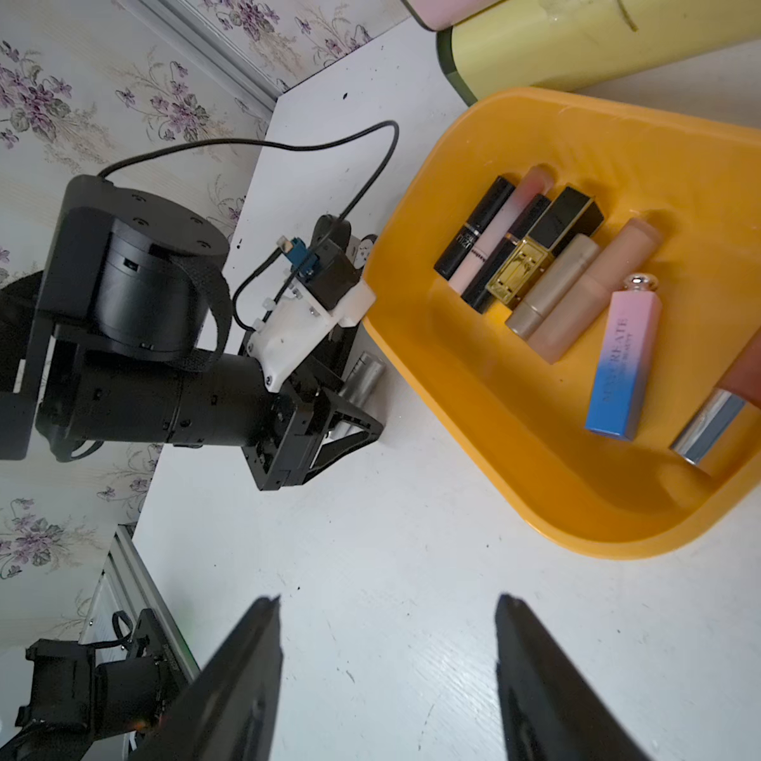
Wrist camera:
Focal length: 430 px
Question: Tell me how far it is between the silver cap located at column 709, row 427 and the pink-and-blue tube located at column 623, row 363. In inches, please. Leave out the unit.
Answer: 1.8

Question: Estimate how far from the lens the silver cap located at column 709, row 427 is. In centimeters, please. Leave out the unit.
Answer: 18.2

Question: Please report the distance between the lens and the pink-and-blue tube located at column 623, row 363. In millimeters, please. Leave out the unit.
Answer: 213

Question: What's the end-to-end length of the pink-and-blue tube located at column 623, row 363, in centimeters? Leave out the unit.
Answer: 8.1

